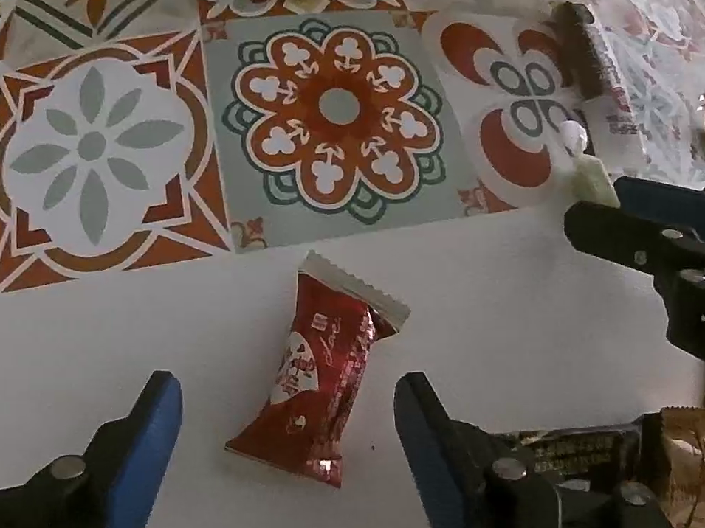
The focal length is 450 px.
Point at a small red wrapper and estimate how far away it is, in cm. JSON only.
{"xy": [344, 315], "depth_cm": 12.1}
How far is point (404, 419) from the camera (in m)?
0.104
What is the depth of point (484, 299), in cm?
14.3
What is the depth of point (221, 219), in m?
0.143
